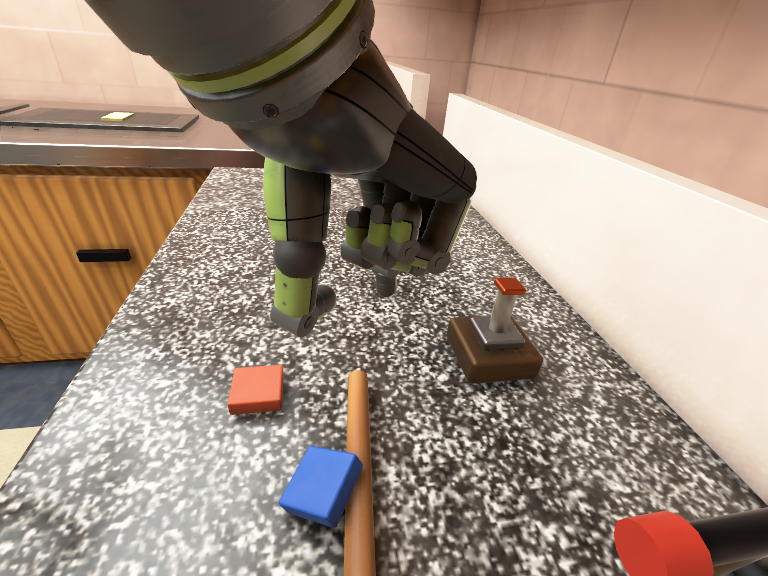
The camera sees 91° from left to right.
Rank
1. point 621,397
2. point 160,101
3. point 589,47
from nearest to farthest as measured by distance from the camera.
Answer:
point 621,397
point 589,47
point 160,101

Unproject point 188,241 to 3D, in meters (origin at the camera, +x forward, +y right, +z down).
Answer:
(0.690, -0.354, -0.084)

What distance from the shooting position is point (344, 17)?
0.091 meters

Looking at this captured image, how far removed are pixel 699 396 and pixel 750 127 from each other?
0.652m

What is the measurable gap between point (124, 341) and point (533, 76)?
5.087 ft

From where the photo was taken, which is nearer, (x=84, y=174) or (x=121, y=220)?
(x=84, y=174)

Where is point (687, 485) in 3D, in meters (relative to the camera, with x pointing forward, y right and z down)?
(0.358, 0.285, 0.186)

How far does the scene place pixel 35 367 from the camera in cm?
160.9

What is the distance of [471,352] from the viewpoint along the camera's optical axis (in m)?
0.441

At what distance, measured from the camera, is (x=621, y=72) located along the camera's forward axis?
3.366 feet

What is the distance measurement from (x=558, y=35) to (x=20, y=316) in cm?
222.0

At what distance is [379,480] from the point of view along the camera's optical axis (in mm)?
341

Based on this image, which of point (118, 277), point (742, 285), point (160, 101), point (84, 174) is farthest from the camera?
point (160, 101)

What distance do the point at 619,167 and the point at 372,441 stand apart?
0.459 meters

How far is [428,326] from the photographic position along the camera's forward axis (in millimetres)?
532

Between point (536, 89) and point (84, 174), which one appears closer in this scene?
point (84, 174)

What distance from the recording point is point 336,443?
0.369 metres

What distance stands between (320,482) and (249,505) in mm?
67

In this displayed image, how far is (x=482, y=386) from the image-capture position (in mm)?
445

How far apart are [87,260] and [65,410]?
1251 mm

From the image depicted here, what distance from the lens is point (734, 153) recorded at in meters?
0.762

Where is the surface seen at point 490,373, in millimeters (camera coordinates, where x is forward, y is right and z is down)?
(437, 122, 98)

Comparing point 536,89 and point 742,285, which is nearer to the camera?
point 742,285
